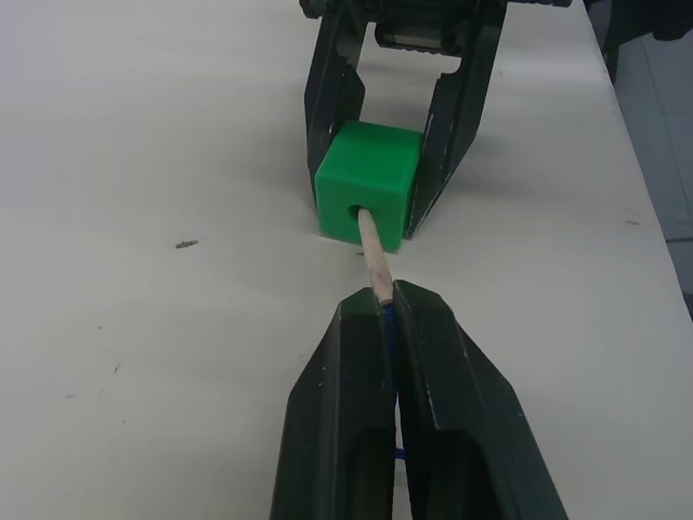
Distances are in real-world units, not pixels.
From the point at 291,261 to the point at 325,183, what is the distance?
3.2cm

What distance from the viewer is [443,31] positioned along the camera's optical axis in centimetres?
15.1

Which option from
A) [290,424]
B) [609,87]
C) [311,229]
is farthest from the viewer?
[609,87]

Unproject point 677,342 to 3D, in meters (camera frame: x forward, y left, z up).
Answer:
(0.132, -0.104, -0.026)

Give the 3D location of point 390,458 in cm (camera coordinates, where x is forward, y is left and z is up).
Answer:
(6.0, -0.6, -2.8)

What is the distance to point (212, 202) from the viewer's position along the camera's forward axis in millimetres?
168

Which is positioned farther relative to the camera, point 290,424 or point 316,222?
point 316,222

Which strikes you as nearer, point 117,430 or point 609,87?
point 117,430

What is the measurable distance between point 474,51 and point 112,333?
146 mm

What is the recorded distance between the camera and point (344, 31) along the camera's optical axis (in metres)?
0.149

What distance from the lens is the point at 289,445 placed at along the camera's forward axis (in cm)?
6.0

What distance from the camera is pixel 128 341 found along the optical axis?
13.4 centimetres

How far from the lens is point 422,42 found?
0.519ft

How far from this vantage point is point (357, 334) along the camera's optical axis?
72mm

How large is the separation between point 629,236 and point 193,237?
0.532ft

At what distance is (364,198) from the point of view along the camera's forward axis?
0.438 ft

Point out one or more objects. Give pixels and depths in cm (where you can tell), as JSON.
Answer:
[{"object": "lace", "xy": [386, 326]}, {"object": "green block", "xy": [366, 193], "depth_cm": 13.1}]
